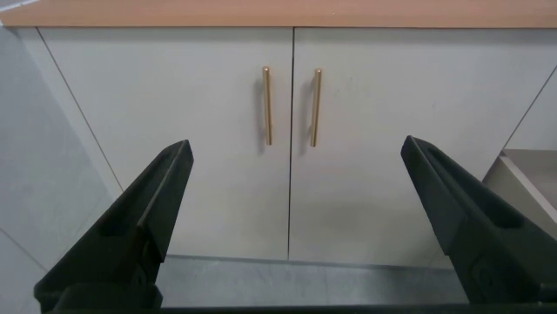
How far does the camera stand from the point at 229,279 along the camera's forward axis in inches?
35.16

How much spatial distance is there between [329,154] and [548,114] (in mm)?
390

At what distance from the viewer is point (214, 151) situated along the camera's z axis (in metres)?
0.568

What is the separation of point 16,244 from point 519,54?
2.765ft

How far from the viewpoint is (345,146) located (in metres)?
0.547

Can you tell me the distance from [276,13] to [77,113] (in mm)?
415

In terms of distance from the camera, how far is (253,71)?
0.452 m

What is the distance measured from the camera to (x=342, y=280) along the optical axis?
88.9 centimetres

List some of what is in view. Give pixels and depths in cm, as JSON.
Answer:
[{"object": "cabinet doors", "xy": [218, 174], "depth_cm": 61.3}]

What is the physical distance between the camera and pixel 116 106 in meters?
0.508

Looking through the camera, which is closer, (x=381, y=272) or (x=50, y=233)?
(x=50, y=233)

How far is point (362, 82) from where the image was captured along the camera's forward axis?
45.6 centimetres

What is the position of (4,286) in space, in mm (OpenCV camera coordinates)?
(-426, 195, 432)

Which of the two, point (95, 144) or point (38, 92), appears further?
point (95, 144)

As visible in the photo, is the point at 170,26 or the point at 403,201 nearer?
the point at 170,26

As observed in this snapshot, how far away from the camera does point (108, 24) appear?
40.2cm

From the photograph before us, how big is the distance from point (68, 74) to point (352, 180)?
0.568 m

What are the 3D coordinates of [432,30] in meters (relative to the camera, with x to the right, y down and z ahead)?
(0.221, -0.185, 0.394)
